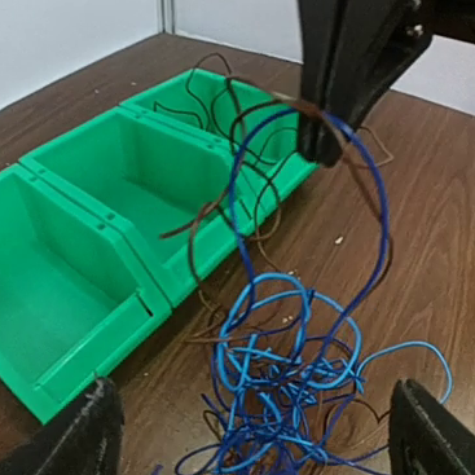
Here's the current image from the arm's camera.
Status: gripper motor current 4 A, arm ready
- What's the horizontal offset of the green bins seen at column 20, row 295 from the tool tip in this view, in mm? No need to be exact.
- left by 194 mm
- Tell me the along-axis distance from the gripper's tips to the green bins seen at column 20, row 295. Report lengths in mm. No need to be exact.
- approx. 186 mm
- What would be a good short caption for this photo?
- Robot gripper lifting tangled cords near bins
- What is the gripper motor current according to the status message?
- 4 A
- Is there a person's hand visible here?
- No, there is no hand in view.
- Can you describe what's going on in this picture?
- A black gripper is holding up strands from a tangle of blue and brown cords above a brown wood-look surface. Green open-topped bins stand in a row to the left, with some dark cord draped in and over the farthest one. Pale walls are visible in the background.
